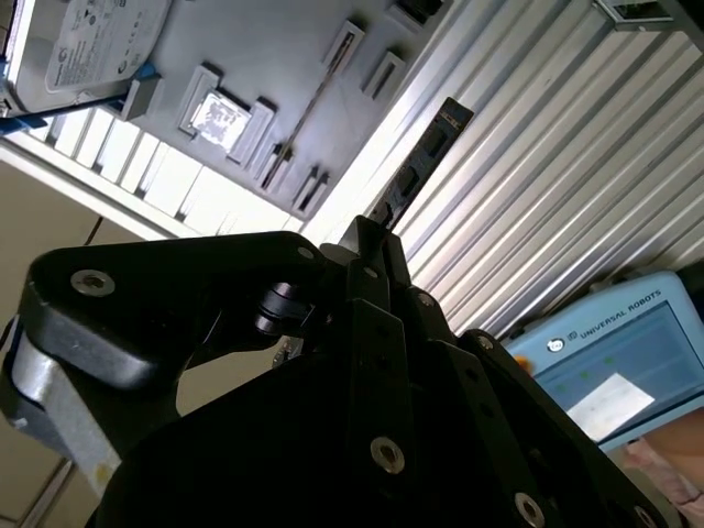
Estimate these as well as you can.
**Point to the ram, then give the depth in mm.**
(424, 154), 149 mm

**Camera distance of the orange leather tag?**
I can't tell, because I don't see any orange leather tag.

